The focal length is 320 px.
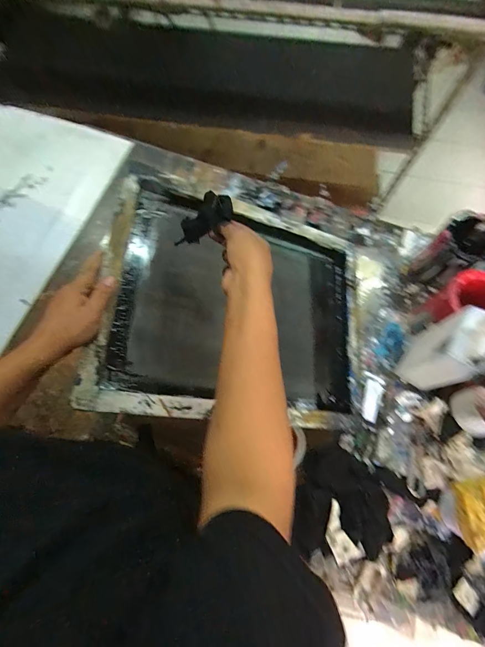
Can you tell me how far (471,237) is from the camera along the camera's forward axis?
630 mm

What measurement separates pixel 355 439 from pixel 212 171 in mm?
731

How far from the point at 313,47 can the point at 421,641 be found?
7.442ft

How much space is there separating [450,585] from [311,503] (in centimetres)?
27.5

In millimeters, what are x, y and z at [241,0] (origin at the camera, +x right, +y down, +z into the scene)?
(-4, -1024, 1012)

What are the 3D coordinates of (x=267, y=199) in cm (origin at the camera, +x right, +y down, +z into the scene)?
(6.2, -31.0, 79.9)

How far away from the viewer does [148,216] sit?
559 mm

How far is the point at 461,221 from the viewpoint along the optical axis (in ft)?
2.033

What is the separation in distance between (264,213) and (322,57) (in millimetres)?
1108

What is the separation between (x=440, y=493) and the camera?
59.0 cm

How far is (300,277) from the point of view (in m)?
0.647

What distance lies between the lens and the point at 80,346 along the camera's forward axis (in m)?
0.433

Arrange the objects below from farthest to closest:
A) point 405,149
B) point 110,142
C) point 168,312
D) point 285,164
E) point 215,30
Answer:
1. point 285,164
2. point 405,149
3. point 215,30
4. point 110,142
5. point 168,312

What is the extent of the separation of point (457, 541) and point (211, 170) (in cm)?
95.9

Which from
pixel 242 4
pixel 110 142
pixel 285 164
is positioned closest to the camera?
pixel 110 142

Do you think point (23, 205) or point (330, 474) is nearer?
point (330, 474)

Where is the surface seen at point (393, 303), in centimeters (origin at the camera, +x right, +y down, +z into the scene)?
(34.3, -4.6, 72.2)

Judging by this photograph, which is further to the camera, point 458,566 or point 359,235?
point 359,235

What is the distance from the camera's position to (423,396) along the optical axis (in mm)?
650

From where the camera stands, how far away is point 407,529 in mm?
585

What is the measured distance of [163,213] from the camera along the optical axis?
0.570 m

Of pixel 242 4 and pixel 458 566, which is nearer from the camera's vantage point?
pixel 458 566

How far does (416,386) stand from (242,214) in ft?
1.589
